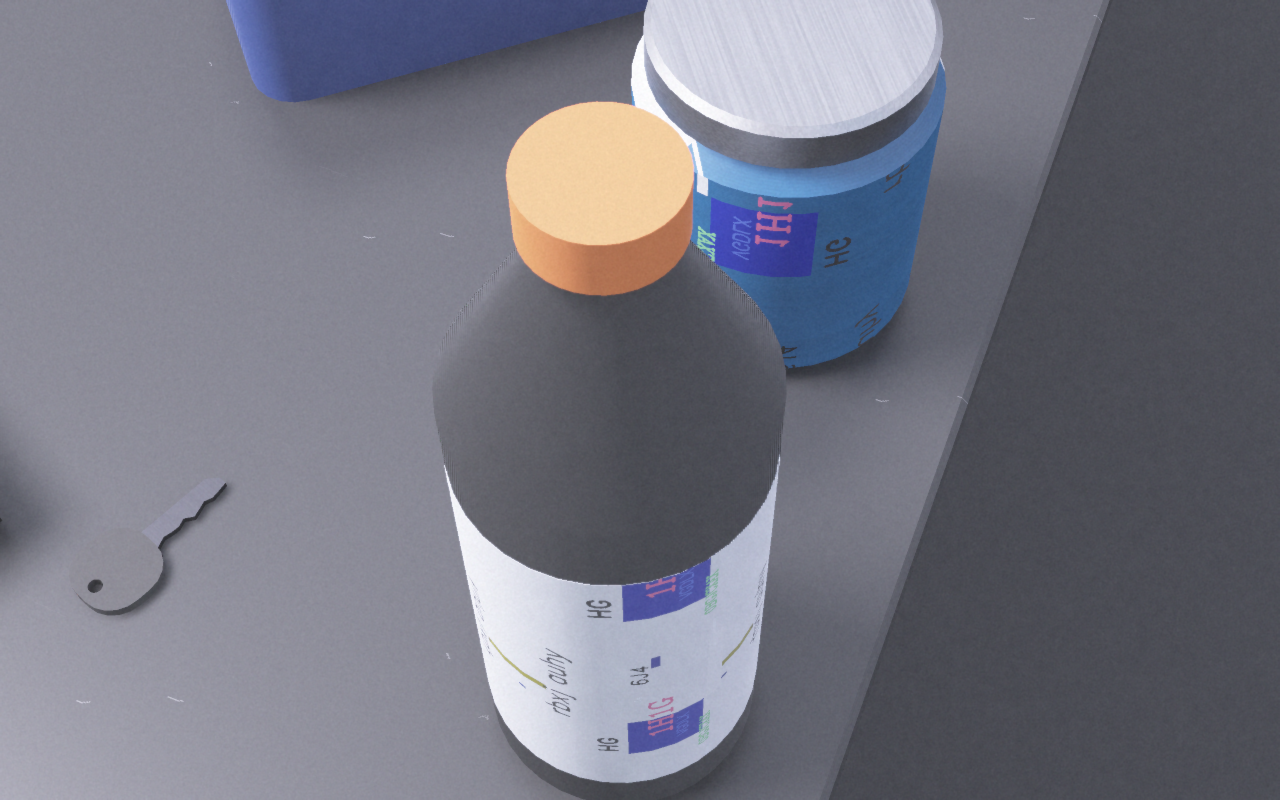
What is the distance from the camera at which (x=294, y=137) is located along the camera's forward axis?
0.540m

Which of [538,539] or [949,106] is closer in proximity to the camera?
[538,539]

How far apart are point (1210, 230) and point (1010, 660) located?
0.397 m

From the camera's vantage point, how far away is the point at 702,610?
0.342 m

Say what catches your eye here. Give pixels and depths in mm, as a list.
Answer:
- jar (803, 150): 411 mm
- key (134, 556): 456 mm

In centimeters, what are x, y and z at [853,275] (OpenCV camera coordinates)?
(5.7, -3.3, 45.4)

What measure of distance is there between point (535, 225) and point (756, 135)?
152 millimetres

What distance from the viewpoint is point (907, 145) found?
0.427m

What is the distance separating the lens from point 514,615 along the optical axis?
347 millimetres

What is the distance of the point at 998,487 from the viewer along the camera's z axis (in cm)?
116.2

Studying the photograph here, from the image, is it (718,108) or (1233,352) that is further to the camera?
(1233,352)

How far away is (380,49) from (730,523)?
27.8 centimetres

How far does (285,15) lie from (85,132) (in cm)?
7.9

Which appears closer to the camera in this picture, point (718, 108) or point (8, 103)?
point (718, 108)

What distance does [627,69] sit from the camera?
21.85 inches

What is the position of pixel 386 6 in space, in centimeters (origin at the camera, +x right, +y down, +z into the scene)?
(-7.8, -12.1, 52.9)

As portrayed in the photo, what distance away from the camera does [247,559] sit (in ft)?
1.504

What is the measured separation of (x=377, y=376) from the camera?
490 millimetres
